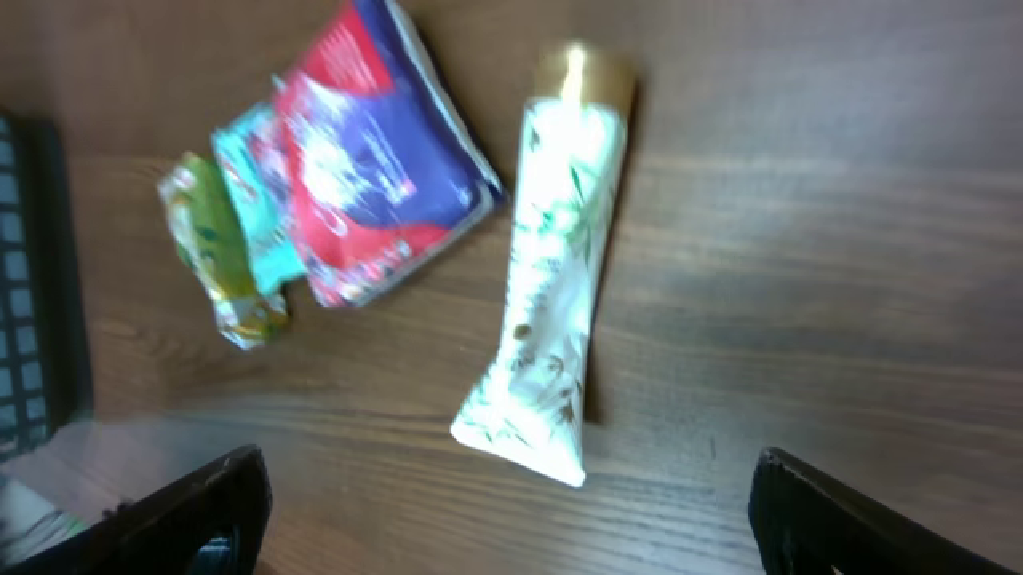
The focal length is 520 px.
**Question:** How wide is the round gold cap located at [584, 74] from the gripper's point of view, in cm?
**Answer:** 2.6 cm.

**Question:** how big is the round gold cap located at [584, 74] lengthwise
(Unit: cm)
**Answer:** 4.5 cm.

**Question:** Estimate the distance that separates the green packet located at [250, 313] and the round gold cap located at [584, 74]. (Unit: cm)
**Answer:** 28.2 cm.

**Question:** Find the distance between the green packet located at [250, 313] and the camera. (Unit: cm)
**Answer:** 36.8 cm.

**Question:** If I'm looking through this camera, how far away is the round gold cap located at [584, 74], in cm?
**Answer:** 22.7 cm.

